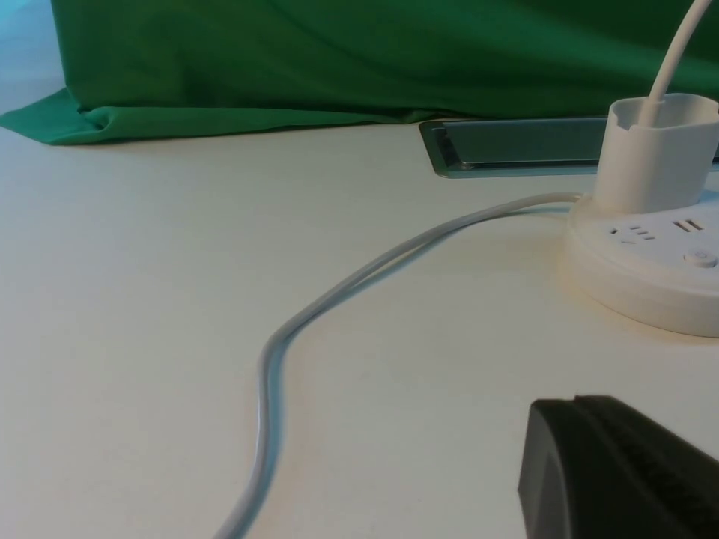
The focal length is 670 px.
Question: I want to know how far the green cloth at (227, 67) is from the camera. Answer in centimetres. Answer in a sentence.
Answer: From the lens, the green cloth at (227, 67) is about 57 centimetres away.

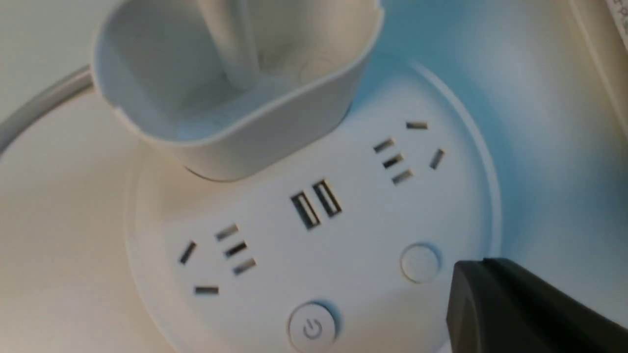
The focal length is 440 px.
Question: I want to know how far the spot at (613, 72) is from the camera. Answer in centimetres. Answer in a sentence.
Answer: From the lens, the spot at (613, 72) is about 19 centimetres away.

